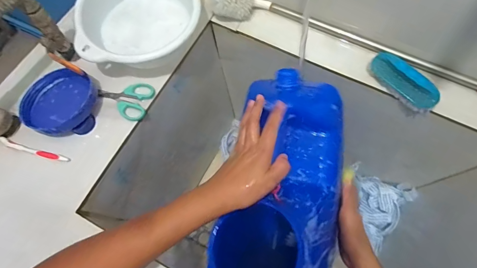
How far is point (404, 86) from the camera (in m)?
0.495
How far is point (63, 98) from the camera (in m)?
0.492
